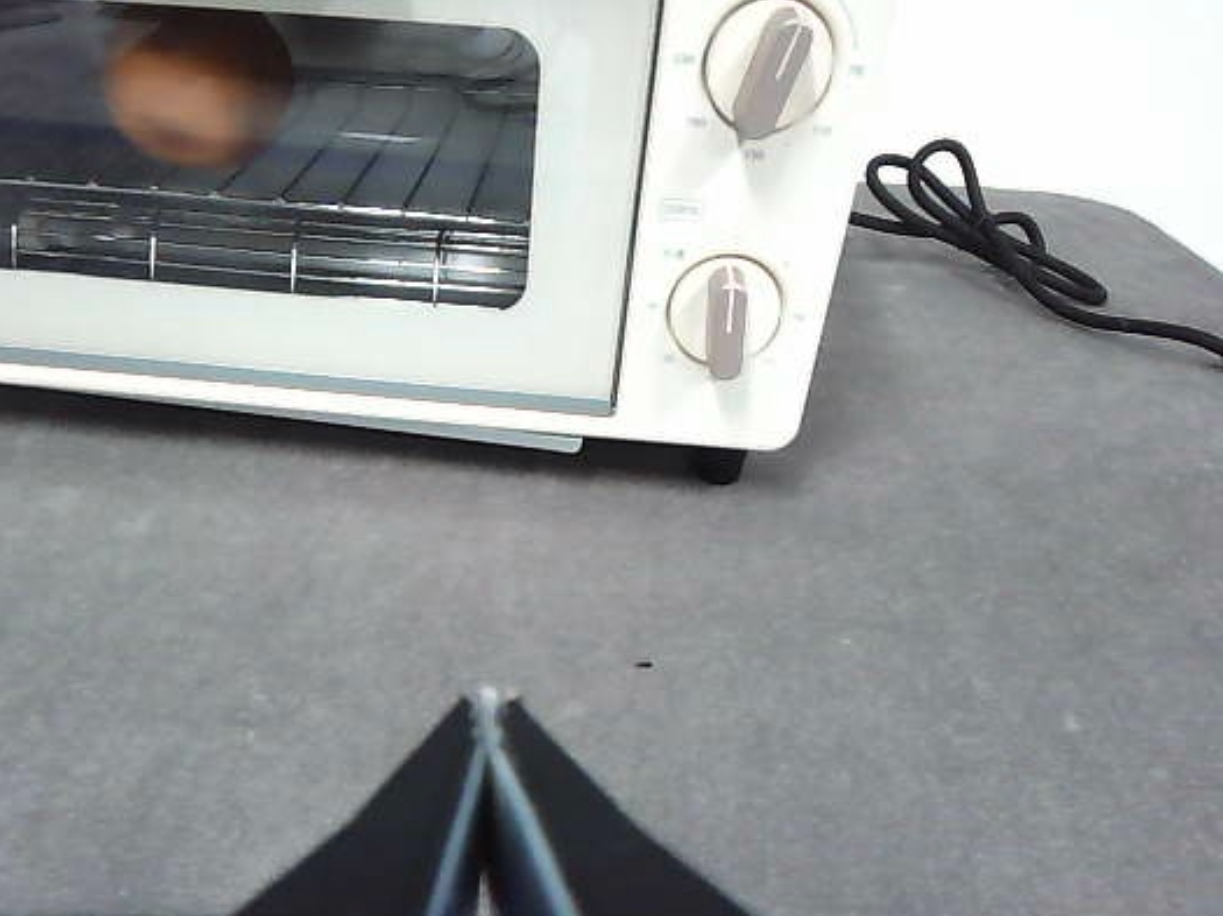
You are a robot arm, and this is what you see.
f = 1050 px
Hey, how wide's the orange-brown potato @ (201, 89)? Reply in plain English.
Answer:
Around 57 mm across.
